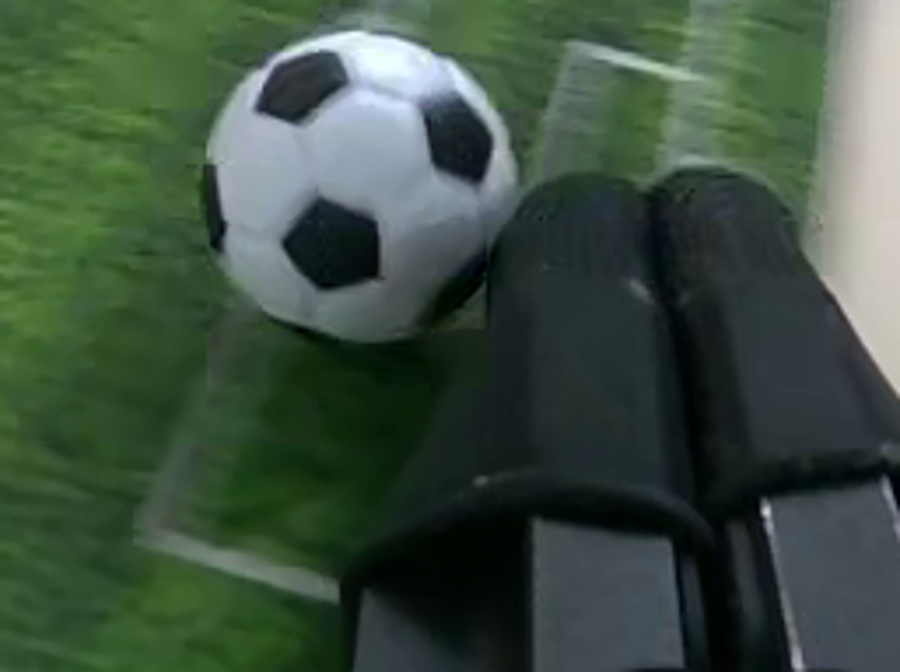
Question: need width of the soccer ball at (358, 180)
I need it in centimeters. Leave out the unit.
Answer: 2

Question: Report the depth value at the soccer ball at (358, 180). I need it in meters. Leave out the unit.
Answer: 0.09

